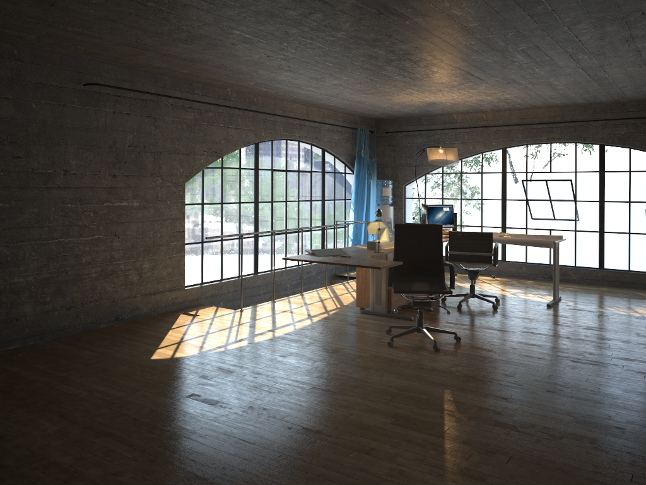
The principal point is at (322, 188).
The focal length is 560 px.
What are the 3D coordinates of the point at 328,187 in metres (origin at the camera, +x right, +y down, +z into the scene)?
(0.43, -0.03, 40.22)

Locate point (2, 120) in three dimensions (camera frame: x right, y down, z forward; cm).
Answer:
(-261, -55, 453)

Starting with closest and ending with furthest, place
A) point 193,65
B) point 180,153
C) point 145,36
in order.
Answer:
point 145,36 → point 193,65 → point 180,153

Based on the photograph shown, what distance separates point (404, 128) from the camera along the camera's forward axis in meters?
9.42

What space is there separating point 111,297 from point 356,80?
337cm

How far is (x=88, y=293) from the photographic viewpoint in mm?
5182

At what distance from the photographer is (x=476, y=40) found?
4.41 meters

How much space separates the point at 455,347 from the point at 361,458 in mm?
2154

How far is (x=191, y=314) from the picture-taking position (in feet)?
19.3

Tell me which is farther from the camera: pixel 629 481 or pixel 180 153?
pixel 180 153

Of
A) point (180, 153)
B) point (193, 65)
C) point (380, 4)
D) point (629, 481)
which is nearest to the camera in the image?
point (629, 481)

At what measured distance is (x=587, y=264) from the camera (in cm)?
1799

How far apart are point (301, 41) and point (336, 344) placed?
255cm

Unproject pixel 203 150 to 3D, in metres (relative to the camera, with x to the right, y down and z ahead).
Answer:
(-1.37, -0.43, 6.36)

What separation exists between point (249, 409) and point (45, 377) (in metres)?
1.60

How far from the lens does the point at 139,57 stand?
5.05m

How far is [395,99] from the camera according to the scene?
24.3 ft

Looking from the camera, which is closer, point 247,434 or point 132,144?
point 247,434

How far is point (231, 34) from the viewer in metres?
4.28

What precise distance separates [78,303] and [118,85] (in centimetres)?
210

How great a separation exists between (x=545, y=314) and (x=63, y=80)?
17.4ft

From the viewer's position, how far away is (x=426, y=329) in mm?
4886

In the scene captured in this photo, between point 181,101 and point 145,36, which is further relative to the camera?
point 181,101
